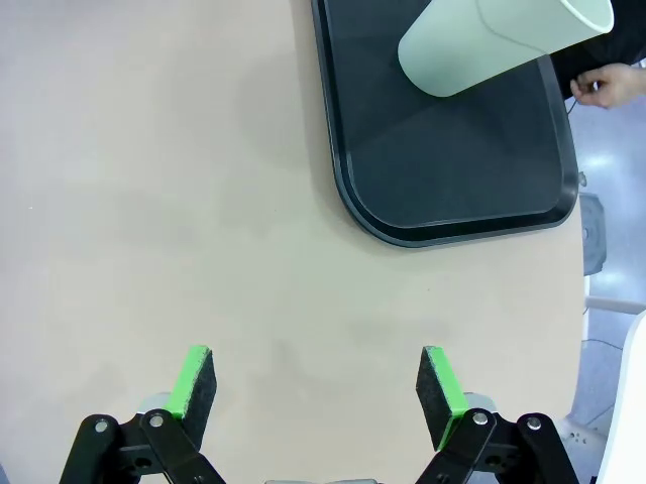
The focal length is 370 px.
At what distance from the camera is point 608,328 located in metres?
1.537

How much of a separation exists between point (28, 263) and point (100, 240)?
0.221ft

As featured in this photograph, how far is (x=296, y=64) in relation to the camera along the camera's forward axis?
0.838ft

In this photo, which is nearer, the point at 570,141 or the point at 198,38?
the point at 198,38

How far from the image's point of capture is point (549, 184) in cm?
31.0

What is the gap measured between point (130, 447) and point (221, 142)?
212 millimetres

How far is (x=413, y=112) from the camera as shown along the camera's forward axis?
27.2 cm

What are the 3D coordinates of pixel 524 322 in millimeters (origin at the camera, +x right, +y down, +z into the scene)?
(192, 70, 309)

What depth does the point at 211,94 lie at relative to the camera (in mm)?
241

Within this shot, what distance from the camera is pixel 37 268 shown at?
0.693ft

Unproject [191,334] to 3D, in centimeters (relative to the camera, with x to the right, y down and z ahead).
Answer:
(-9.4, 6.0, 24.1)

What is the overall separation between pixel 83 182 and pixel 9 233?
7.8 centimetres

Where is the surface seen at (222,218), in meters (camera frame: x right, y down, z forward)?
(-0.070, -0.022, 0.246)

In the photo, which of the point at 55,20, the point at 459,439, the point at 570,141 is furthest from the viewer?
the point at 570,141

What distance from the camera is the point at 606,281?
1.524 metres

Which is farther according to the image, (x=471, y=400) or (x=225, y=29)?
(x=225, y=29)

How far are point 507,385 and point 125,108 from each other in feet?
1.339

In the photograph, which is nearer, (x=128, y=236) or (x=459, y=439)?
(x=459, y=439)

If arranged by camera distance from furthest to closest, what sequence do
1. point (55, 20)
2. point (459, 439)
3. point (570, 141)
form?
point (570, 141) → point (55, 20) → point (459, 439)

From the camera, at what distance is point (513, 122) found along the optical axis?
0.299 m

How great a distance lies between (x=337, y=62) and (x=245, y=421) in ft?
0.934

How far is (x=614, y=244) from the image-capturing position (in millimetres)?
1548

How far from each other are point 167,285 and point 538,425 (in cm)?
23.1
